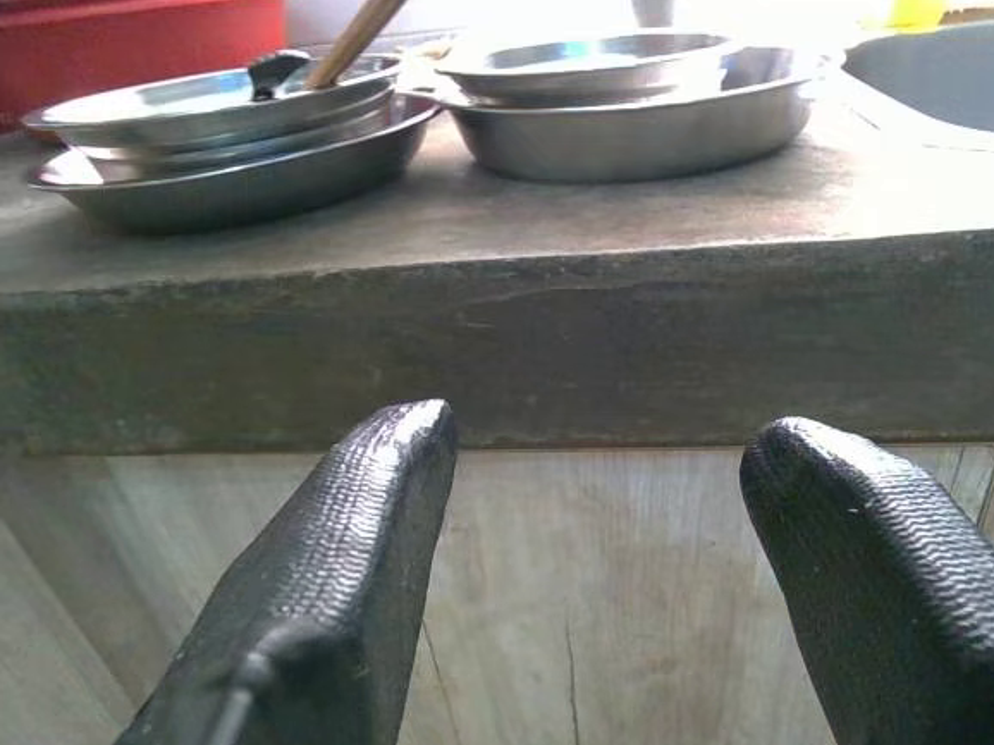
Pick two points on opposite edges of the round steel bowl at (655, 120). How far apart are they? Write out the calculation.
Actual size ≈ 14.6 cm
Opposite edges: (469, 148), (811, 97)
Size in pixels = √((811 - 469)² + (148 - 97)²) = 346 px
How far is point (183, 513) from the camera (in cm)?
33.7
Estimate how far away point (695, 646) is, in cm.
35.0
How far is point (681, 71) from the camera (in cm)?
26.9
